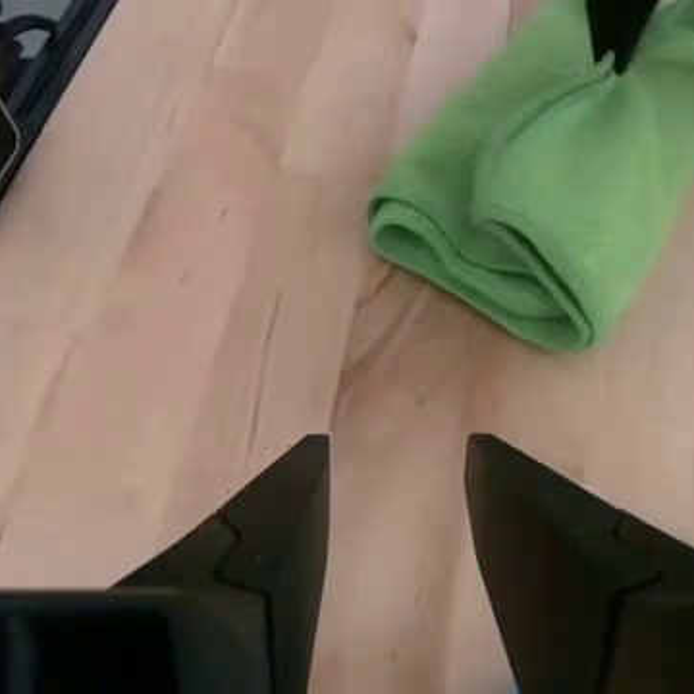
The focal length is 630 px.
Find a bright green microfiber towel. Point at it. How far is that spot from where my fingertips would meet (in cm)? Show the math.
Where the fingertips would meet: at (408, 457), depth ≈ 10.9 cm
Bright green microfiber towel: at (527, 205), depth ≈ 21.6 cm
Forward = object depth - fingertip depth = 21.6 - 10.9 = 10.7 cm
Right of the fingertips ≈ 5.1 cm
Down from the fingertips ≈ -6.8 cm
Distance = √(forward² + right² + down²) = √(10.7² + 5.1² + (-6.8)²) = 13.7 cm
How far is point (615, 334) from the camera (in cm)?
25.1
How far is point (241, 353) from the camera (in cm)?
23.1
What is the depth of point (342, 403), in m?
0.227
